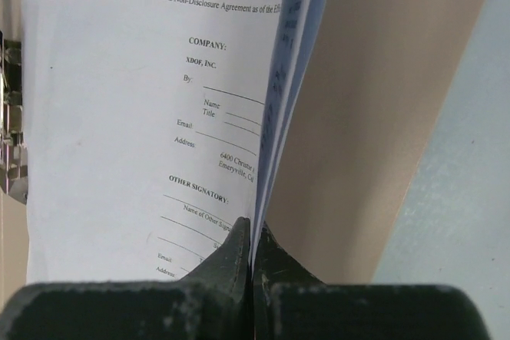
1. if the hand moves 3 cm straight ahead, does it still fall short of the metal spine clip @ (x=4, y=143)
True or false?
True.
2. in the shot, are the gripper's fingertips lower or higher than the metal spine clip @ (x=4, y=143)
Lower.
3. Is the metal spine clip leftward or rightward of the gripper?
Left.
